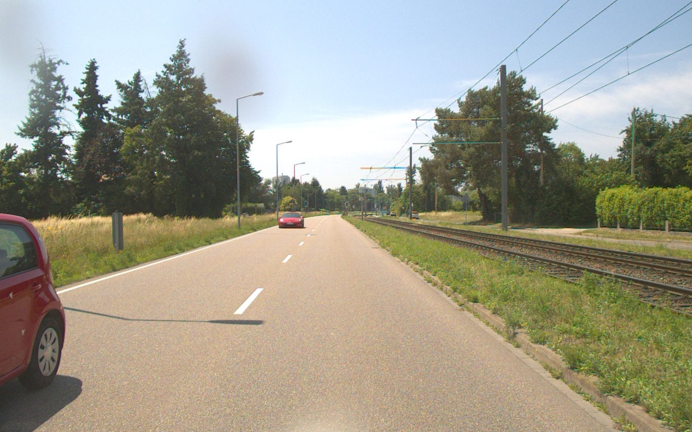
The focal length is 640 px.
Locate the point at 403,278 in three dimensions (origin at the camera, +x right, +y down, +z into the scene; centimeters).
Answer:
(130, 135, 1447)

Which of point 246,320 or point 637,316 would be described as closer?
point 637,316

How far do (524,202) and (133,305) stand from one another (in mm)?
56704

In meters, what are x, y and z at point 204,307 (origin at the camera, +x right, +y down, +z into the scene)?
(-2.23, 1.37, 10.01)

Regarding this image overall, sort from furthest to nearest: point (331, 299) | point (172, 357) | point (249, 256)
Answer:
1. point (249, 256)
2. point (331, 299)
3. point (172, 357)

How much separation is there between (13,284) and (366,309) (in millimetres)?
6156

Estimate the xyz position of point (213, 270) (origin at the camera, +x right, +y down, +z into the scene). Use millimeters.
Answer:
(-3364, 1314, 16208)

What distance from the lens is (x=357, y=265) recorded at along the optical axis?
18.0 meters

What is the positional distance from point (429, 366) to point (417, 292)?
18.8 ft

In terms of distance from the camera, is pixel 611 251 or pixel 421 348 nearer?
pixel 421 348

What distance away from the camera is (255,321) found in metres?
8.86

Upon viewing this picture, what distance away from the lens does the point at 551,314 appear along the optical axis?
7.93 metres

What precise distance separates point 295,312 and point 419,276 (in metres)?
6.03

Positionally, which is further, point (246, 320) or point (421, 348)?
point (246, 320)

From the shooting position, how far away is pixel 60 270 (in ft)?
18.7

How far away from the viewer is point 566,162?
208ft

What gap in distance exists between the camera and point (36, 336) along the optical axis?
16.7 feet

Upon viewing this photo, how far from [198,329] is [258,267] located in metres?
8.74

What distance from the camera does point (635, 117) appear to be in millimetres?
63151

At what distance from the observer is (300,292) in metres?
11.9

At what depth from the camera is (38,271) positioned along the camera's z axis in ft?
17.4

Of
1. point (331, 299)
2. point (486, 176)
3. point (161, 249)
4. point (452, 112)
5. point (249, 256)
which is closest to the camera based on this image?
point (331, 299)

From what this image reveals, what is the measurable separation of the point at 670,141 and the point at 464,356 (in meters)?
61.5
